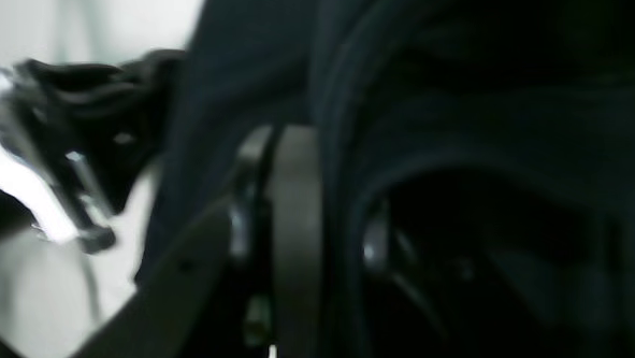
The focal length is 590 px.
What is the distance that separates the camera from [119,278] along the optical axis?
348 millimetres

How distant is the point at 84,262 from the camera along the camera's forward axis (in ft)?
1.205

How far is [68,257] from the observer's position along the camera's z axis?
1.239 ft

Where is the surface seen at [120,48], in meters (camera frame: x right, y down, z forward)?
(-0.117, -0.077, 0.359)

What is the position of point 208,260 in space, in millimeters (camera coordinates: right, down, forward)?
(-16, 12, 85)

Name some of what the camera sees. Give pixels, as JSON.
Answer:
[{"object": "black fabric", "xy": [603, 105]}]

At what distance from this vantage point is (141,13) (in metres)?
0.350

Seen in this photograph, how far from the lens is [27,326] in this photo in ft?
1.301

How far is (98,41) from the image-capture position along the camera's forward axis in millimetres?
371

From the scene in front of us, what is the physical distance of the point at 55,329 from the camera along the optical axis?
38.0 cm

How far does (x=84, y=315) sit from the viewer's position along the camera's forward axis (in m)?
0.364
